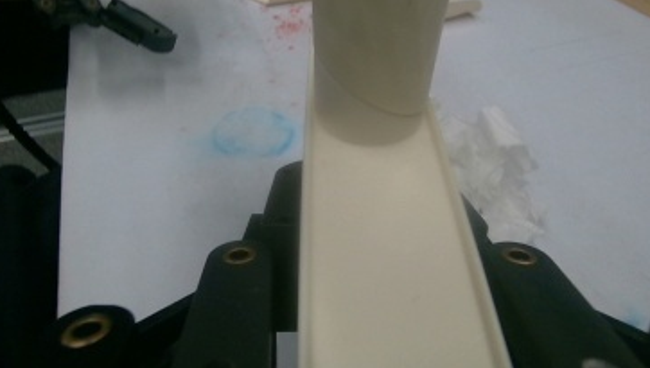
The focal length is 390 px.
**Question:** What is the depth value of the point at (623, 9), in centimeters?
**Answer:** approx. 37.1 cm

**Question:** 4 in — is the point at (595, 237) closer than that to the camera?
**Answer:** no

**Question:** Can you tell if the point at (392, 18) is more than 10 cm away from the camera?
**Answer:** no

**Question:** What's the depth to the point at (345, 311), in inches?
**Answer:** approx. 2.6 in

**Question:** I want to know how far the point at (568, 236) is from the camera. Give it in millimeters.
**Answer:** approx. 197 mm

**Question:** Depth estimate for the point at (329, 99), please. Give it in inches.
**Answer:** approx. 3.7 in

